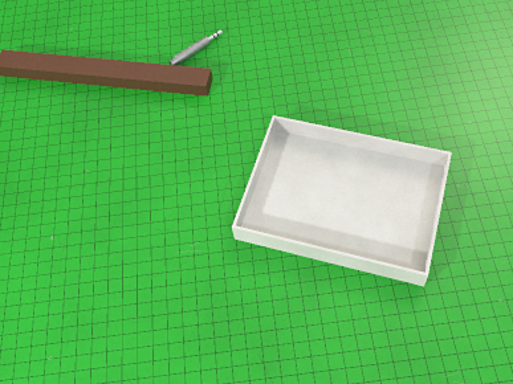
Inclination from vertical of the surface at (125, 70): 89°
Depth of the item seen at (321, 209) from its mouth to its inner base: 1.5 cm
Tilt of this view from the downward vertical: 30°
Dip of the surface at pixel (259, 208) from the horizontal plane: 0°
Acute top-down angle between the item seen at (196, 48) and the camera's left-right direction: 40°
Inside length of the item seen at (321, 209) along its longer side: 11.9 cm
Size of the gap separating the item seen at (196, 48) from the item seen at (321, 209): 9.4 cm
